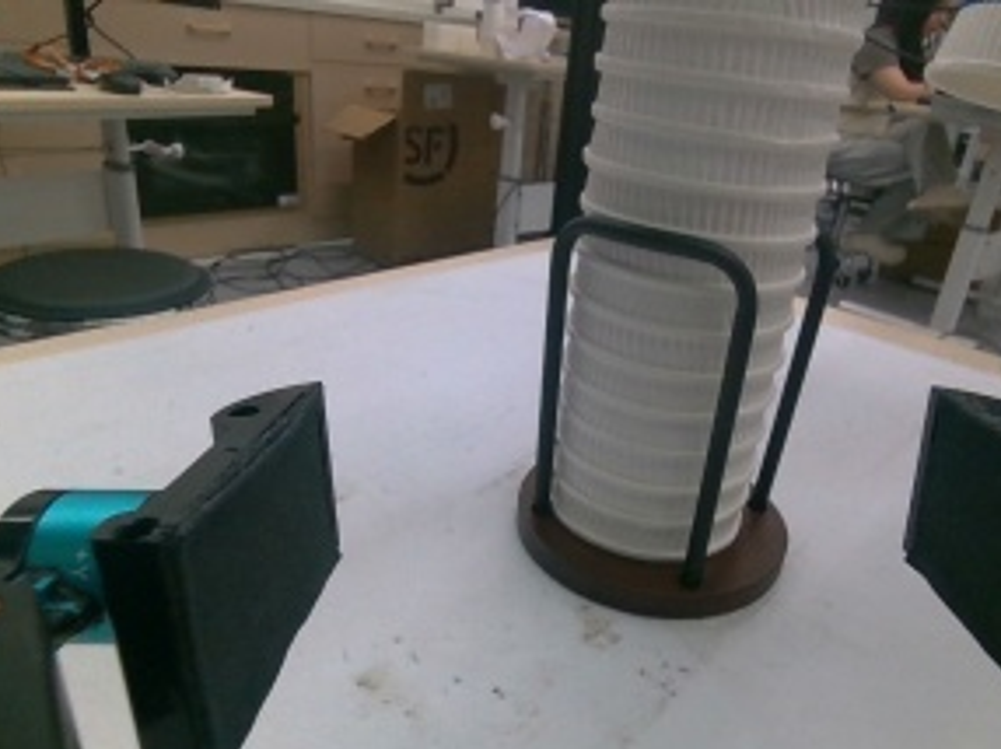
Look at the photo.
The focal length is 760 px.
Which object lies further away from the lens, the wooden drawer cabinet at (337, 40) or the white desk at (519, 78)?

the wooden drawer cabinet

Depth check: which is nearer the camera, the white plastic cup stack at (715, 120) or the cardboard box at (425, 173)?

the white plastic cup stack

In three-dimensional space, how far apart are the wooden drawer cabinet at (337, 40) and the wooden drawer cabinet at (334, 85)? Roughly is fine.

roughly 15 cm

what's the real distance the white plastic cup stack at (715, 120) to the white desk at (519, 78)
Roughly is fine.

roughly 215 cm

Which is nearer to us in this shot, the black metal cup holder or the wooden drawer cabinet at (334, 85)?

the black metal cup holder

